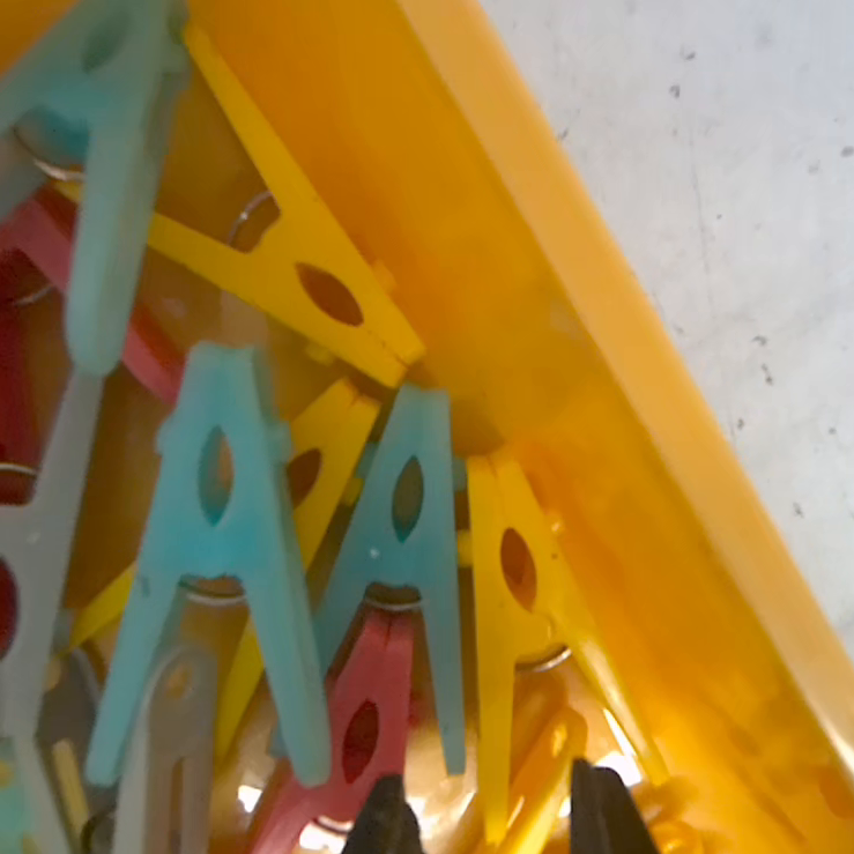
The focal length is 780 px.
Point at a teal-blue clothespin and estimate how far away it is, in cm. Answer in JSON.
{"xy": [396, 548], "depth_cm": 12.0}
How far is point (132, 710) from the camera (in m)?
0.111
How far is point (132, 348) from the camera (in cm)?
11.5
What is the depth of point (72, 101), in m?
0.102
